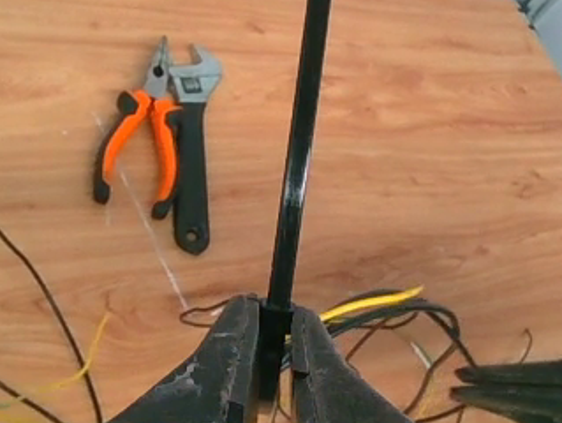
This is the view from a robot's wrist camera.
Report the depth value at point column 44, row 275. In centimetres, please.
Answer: 41.1 centimetres.
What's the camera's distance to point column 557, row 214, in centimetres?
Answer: 66.4 centimetres.
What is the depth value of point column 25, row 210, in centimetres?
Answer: 43.0 centimetres.
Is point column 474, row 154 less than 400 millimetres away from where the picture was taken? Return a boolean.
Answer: False
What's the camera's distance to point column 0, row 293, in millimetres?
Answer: 394 millimetres.
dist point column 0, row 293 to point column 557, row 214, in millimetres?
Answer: 508 millimetres.
